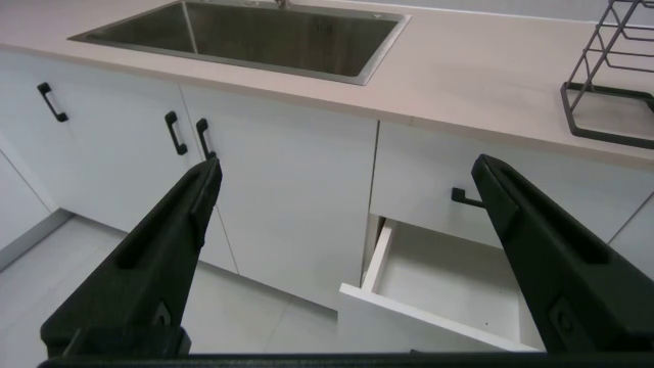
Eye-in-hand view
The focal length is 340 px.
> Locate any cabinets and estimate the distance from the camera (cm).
(276, 194), 69.0cm
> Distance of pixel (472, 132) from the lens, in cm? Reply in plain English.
Somewhere near 44.3cm.
